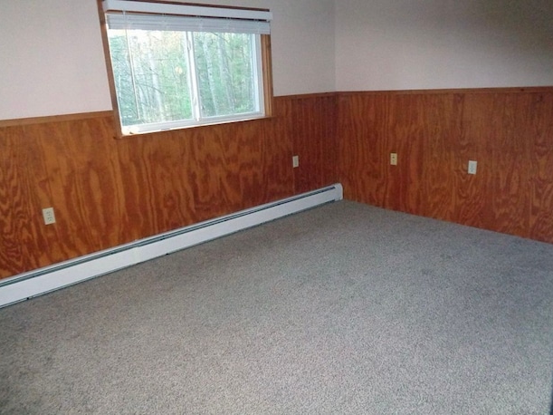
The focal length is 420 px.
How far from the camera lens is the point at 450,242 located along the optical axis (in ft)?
9.88

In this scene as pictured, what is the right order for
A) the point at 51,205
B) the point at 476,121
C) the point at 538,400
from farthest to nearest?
the point at 476,121 → the point at 51,205 → the point at 538,400

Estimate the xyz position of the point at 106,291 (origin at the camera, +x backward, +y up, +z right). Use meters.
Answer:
(-2.54, -0.51, -1.04)

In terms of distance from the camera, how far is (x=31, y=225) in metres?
2.51

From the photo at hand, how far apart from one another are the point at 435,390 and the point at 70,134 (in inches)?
94.9

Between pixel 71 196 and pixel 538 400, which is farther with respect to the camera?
pixel 71 196

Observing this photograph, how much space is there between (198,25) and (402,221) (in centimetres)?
221

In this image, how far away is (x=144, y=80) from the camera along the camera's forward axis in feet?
9.38

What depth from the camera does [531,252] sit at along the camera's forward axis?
9.14 feet

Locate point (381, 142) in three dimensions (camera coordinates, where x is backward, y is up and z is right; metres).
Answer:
(-3.77, 0.59, 0.95)

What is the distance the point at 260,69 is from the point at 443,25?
1.45 metres

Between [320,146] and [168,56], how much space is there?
1.66 metres

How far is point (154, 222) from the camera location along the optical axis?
302 cm

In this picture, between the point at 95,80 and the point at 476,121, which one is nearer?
the point at 95,80

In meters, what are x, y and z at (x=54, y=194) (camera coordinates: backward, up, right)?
(-2.56, 0.08, -1.37)

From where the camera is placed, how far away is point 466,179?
10.7ft

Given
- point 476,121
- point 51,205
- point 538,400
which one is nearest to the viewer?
point 538,400

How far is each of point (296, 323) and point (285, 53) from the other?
2.39 m

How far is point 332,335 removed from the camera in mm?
1988

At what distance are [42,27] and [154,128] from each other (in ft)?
2.90

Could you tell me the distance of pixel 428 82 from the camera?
3.33 m

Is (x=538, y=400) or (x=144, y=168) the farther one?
(x=144, y=168)

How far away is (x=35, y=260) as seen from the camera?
2557 mm
